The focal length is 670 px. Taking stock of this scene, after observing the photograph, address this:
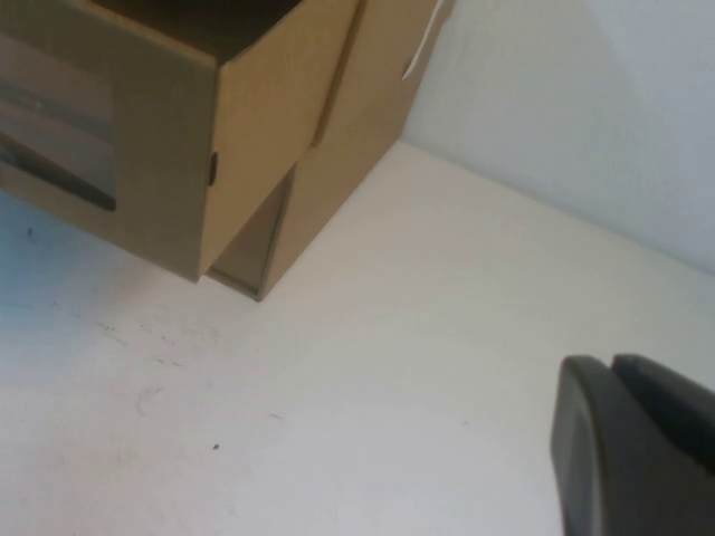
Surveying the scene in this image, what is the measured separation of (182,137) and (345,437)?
0.841ft

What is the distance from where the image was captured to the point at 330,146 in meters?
0.495

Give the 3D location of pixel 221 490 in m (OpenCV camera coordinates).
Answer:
(-0.077, 0.131, 0.412)

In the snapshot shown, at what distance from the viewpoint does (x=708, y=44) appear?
0.641 meters

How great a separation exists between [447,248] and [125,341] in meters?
0.326

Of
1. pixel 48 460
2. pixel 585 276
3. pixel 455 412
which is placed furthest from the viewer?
pixel 585 276

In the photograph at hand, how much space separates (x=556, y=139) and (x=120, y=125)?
564mm

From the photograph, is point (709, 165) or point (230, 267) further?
point (709, 165)

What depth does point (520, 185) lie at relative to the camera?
0.792 m

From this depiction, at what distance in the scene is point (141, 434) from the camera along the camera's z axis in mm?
426

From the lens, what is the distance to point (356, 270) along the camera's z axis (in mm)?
603

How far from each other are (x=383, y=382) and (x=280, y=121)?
0.235 metres

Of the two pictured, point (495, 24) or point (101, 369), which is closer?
point (101, 369)

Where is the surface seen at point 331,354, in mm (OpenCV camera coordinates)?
(-13, 61, 519)

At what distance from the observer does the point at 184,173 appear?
30.0cm

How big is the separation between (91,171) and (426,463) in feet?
0.943

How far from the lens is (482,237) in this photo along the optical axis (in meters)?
0.699

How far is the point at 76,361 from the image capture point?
0.454m

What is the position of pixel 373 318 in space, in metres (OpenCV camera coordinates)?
(0.021, 0.036, 0.562)

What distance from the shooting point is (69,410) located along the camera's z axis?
0.426 metres

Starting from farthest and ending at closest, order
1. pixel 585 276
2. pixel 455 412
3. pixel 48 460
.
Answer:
pixel 585 276, pixel 455 412, pixel 48 460

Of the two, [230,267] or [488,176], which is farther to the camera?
[488,176]

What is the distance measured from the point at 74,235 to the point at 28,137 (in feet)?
0.688
